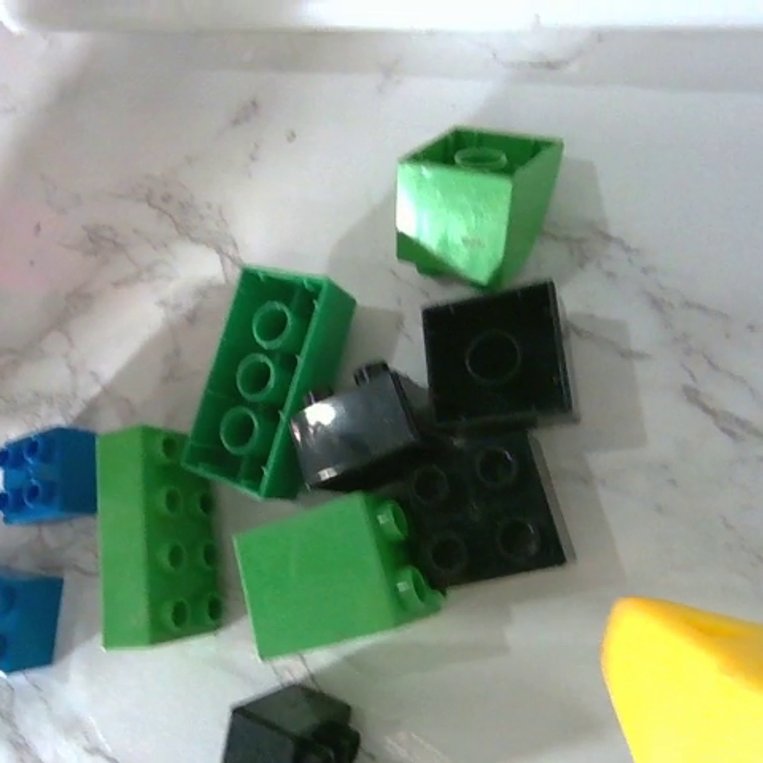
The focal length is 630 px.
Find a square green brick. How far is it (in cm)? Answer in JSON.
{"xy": [477, 186], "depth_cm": 14.9}
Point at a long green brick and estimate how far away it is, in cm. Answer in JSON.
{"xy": [286, 326], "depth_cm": 17.8}
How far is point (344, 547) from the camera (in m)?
0.146
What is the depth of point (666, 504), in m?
0.142
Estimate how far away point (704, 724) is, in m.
0.072
